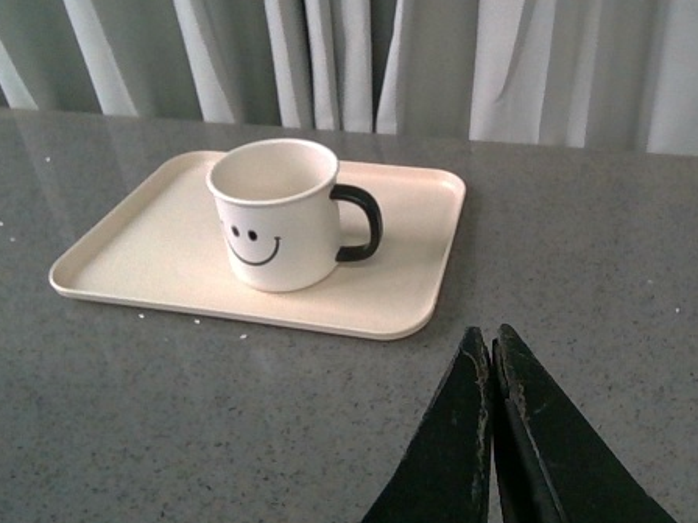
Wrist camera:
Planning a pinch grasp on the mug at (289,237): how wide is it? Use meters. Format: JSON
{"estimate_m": 0.102}
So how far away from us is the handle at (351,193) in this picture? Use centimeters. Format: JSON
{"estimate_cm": 45.3}
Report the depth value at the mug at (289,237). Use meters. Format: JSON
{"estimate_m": 0.439}
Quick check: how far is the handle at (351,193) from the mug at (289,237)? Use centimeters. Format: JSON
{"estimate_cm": 5.4}
